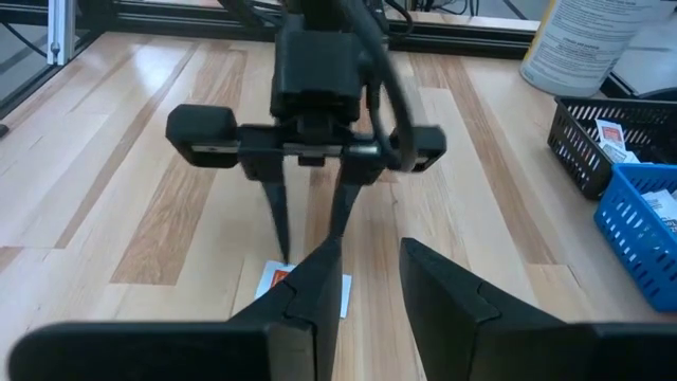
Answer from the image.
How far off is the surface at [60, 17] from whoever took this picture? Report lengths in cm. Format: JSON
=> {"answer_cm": 42.8}
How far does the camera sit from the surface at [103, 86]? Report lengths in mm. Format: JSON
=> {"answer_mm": 407}
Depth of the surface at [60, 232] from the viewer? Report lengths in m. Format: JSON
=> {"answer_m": 0.264}
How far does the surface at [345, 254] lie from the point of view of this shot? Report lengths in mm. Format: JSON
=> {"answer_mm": 269}
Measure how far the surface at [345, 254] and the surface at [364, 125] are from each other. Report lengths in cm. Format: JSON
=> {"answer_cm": 17.5}
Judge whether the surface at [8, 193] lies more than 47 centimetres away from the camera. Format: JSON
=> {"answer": false}
